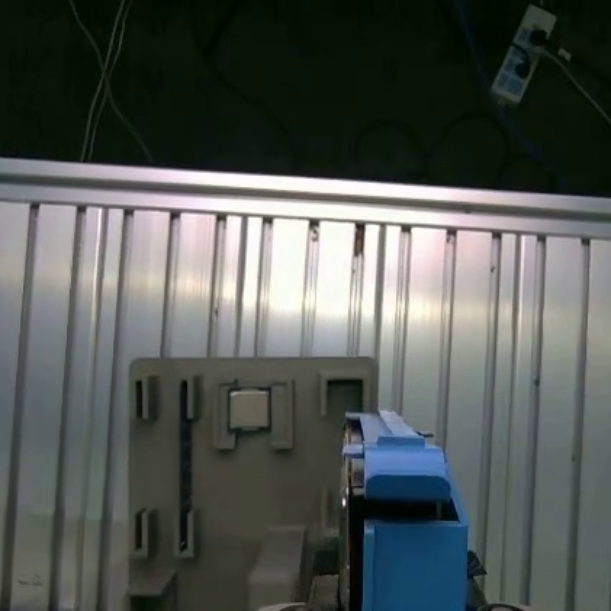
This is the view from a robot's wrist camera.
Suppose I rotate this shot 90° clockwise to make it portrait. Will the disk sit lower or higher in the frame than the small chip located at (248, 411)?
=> Lower
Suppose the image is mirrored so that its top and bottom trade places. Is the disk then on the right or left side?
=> Right
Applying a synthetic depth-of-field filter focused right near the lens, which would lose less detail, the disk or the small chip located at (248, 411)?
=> The disk
